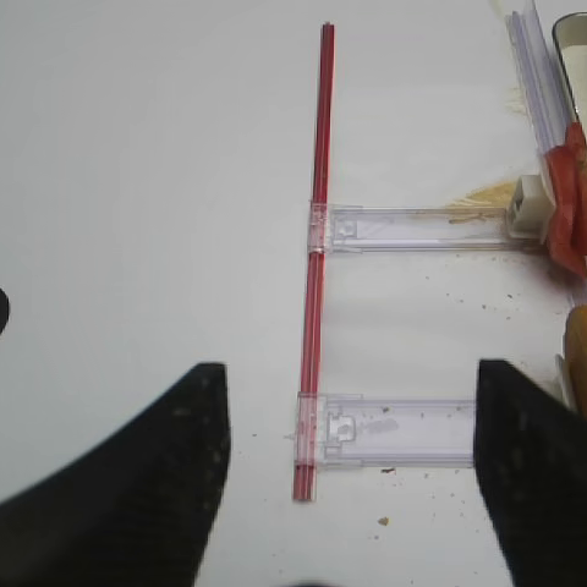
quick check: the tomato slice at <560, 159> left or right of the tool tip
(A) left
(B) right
(B)
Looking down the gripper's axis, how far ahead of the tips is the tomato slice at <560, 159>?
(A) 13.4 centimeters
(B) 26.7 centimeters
(B)
